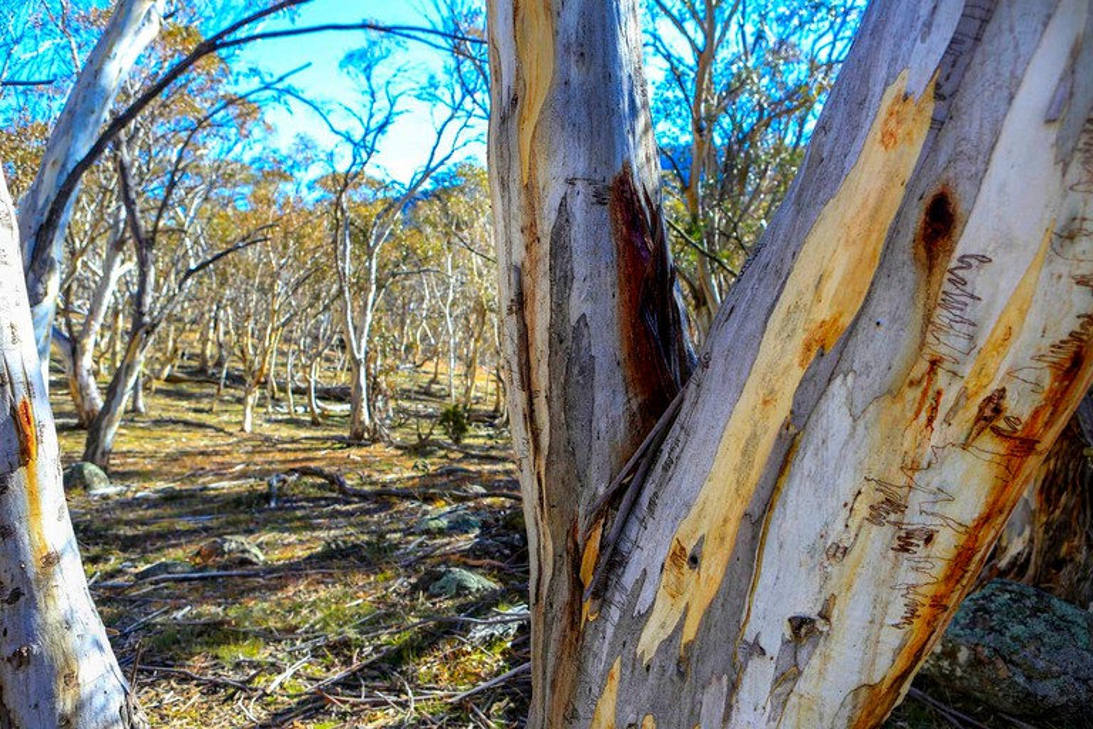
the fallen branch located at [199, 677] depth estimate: 479 cm
